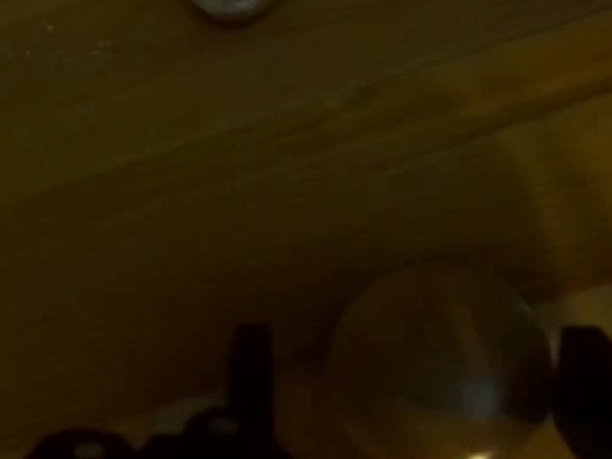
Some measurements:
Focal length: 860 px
Find the depth of the glossy round knob located at <441, 380>. (in cm) Roughly is fine. Just the number.
18
Estimate the camera's range to the spot at pixel <104, 149>. (in cm) Roughly is fine. Just the number.
37
Work out how far the spot at pixel <522, 367> is from the glossy round knob located at <441, 380>. (in cm) Roughly is fine. Just the number.
2
Work out how far the spot at pixel <194, 280> is from the camera's viewpoint. (in cm) Roughly is fine. Just the number.
20
please estimate depth for the spot at pixel <325, 126>
(in cm) Roughly is fine. Just the number.
21
Could you check if the spot at pixel <209, 283> is closer to the camera than 10 cm?
No
I want to know how far the spot at pixel <522, 367> is from the camera. (in cm) Roughly is fine. Just the number.
18
Determine the additional camera distance of the spot at pixel <41, 184> over the spot at pixel <497, 417>. (in cm) Roughly is fine. Just the number.
19
